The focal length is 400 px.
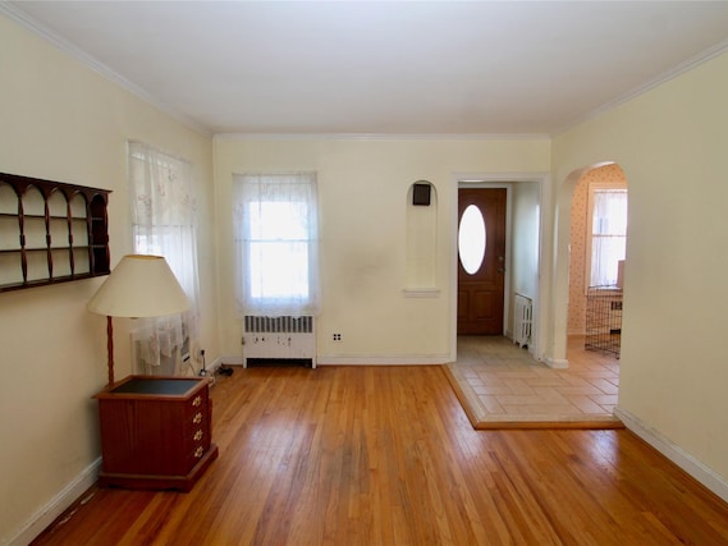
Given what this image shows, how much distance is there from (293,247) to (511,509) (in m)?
3.04

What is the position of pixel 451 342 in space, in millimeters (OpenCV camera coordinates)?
(982, 777, 4435)

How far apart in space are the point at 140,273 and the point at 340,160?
102 inches

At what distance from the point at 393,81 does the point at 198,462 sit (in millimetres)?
2759

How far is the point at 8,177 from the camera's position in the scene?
175cm

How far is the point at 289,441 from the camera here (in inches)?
112

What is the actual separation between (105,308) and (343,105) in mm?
2244

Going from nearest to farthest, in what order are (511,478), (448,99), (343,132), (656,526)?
(656,526)
(511,478)
(448,99)
(343,132)

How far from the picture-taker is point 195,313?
11.6 feet

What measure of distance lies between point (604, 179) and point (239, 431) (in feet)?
17.6

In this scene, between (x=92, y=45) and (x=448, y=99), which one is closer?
(x=92, y=45)

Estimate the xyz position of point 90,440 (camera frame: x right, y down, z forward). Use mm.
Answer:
(-1627, 997, 2406)

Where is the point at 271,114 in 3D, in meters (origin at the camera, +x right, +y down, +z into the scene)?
(-0.80, -1.39, 3.49)

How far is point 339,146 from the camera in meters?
4.26

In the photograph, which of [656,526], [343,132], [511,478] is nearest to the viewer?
[656,526]

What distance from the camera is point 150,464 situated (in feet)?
7.61

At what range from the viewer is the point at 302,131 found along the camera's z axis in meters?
4.05

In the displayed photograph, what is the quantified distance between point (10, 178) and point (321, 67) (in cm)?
171

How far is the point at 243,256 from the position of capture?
13.9 feet

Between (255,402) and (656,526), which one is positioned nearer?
(656,526)

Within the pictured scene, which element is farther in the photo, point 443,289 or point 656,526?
point 443,289

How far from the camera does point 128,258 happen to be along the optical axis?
7.33ft

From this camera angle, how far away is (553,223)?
416 centimetres
